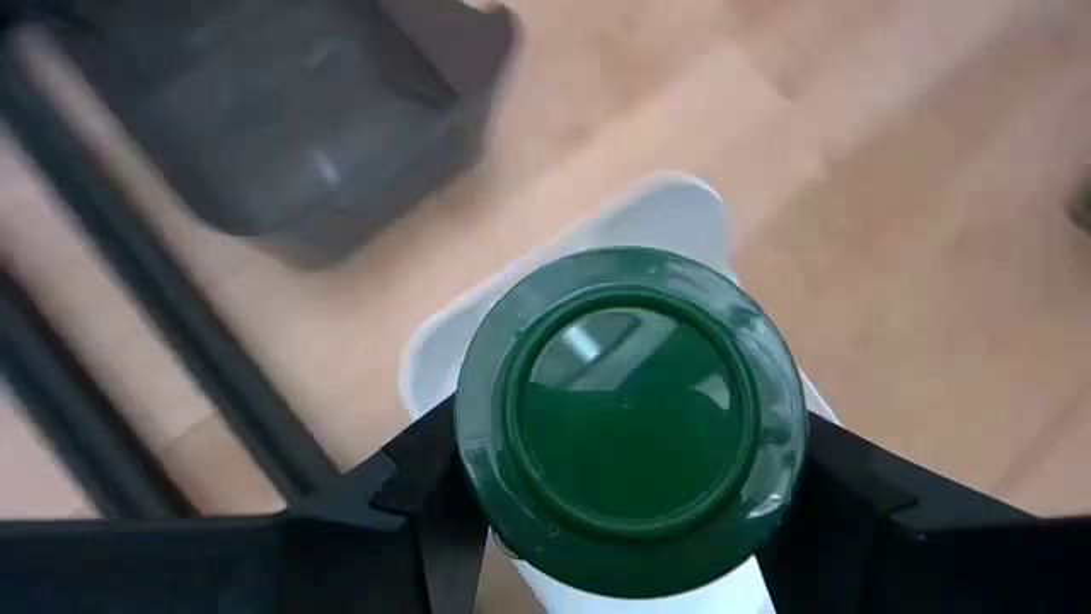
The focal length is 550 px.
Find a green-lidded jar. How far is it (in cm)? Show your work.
Pixel: (631, 411)
Endpoints: (477, 491), (788, 351)
Size in the image = sqrt((788 - 477)**2 + (491 - 351)**2) = 341 px
Actual size ~ 4.5 cm
Depth = focal length * actual size / size in the image = 550 * 4.5 / 341 = 7.3 cm
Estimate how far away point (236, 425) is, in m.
0.223
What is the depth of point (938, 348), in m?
0.302
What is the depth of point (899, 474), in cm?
6.6
